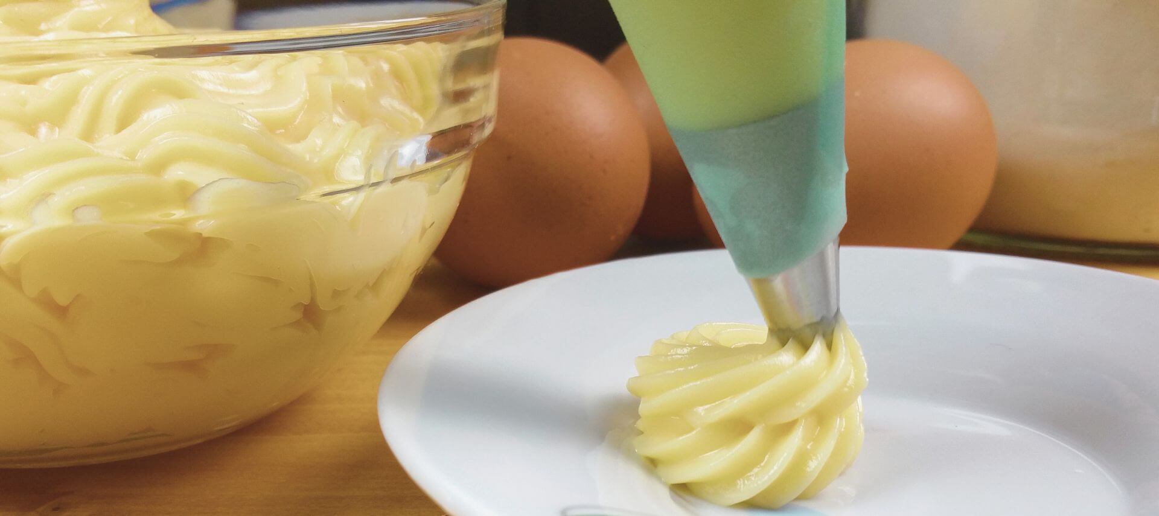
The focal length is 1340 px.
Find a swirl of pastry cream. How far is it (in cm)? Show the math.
Position in the image: (749, 412)
Edge pixels: (640, 412), (860, 412)
Span in the image = 860 − 640 = 220 px
Actual span ≈ 3.3 cm
Depth = focal length × actual span ÷ span in the image = 1340 × 3.3 ÷ 220 = 20.1 cm
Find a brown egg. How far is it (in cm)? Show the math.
Position in the image: (550, 171)
Edge pixels: (509, 284), (590, 59)
Span in the image = √((590 − 509)² + (284 − 59)²) = 239 px
Actual span ≈ 5.1 cm
Depth = focal length × actual span ÷ span in the image = 1340 × 5.1 ÷ 239 = 28.6 cm
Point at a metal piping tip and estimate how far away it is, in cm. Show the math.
Position in the image: (801, 297)
Edge pixels: (769, 333), (837, 253)
Span in the image = √((837 − 769)² + (333 − 253)²) = 105 px
Actual span ≈ 1.6 cm
Depth = focal length × actual span ÷ span in the image = 1340 × 1.6 ÷ 105 = 20.4 cm
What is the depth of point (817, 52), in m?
0.181
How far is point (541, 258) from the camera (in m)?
0.292
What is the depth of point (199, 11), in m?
0.305
